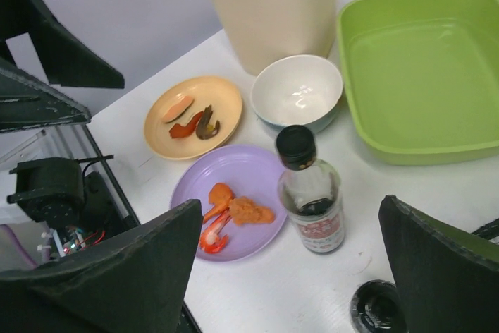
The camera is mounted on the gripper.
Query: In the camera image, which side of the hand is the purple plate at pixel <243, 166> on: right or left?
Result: left
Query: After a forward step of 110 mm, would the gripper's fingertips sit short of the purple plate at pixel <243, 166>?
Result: yep
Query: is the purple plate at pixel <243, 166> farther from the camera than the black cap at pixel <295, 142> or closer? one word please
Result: farther
